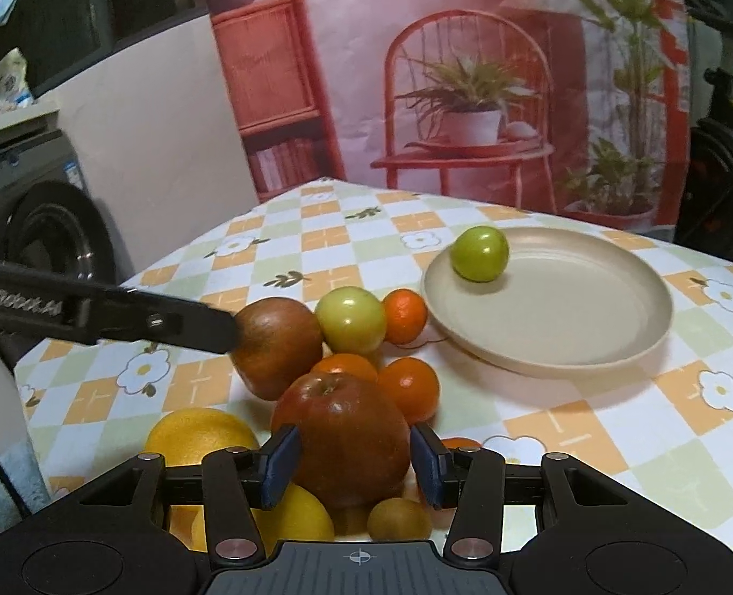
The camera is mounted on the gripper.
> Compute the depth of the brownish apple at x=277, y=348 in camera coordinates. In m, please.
0.216 m
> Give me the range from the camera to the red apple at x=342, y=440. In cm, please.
13.4 cm
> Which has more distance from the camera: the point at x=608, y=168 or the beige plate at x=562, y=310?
The point at x=608, y=168
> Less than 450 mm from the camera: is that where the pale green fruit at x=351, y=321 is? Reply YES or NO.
YES
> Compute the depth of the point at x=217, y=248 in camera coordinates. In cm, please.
50.1 cm
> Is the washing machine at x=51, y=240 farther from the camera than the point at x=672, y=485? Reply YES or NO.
YES
